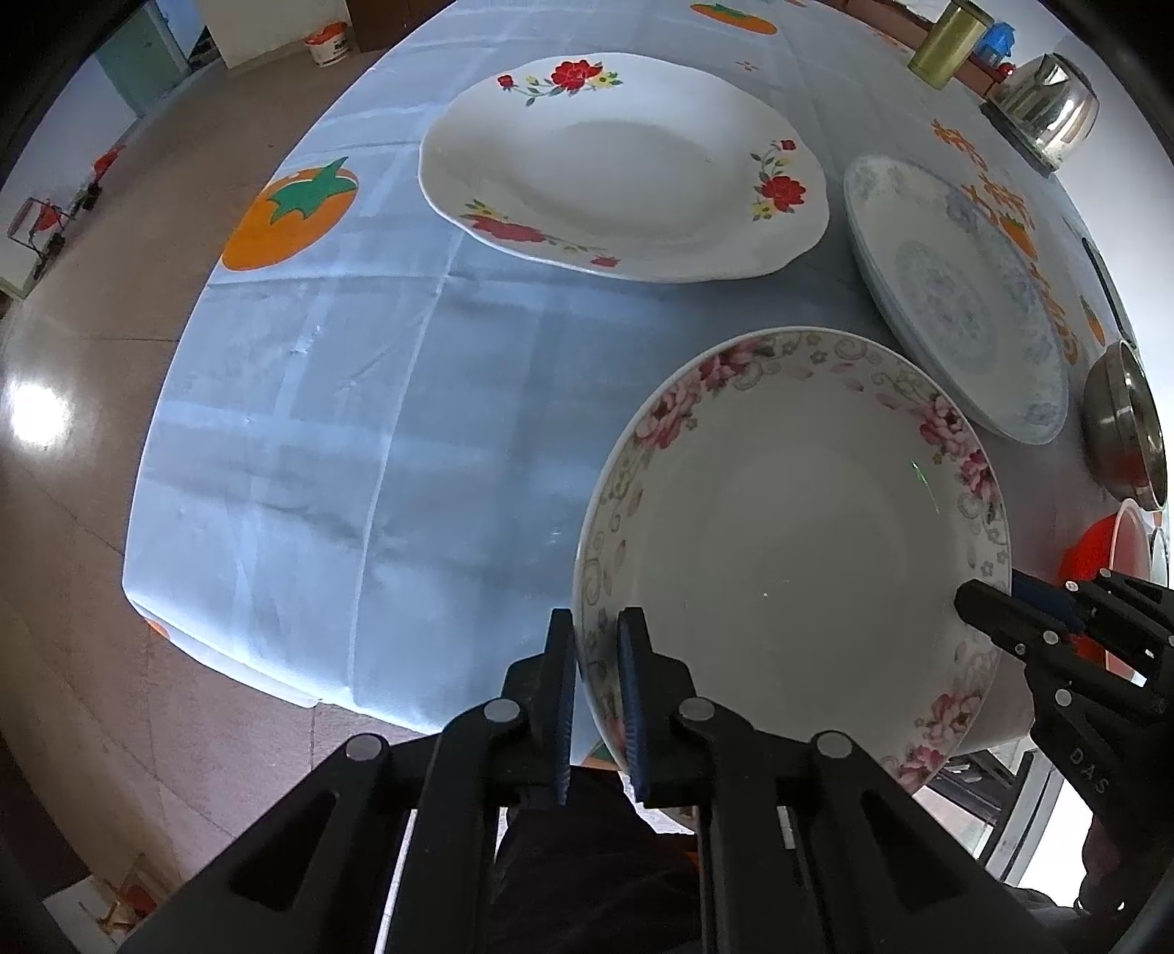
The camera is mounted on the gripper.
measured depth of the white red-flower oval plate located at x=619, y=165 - 170 mm.
